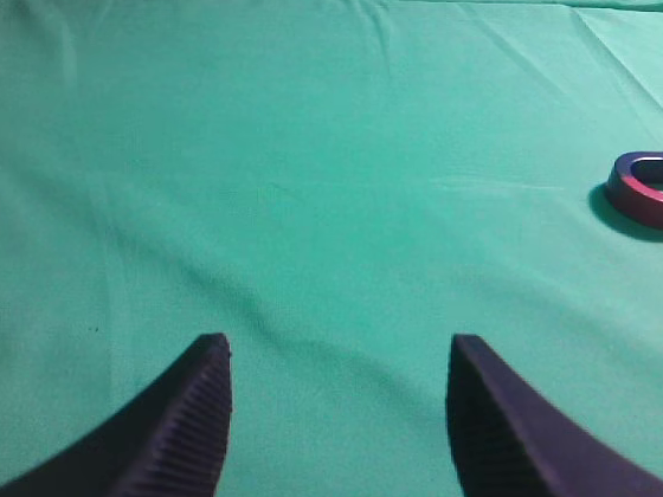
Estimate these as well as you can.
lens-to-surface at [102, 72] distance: 424 mm.
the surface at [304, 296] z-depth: 272 mm.
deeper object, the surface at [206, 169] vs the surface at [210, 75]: The surface at [210, 75].
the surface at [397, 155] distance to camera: 365 mm.
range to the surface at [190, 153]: 355 mm.
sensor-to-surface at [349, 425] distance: 225 mm.
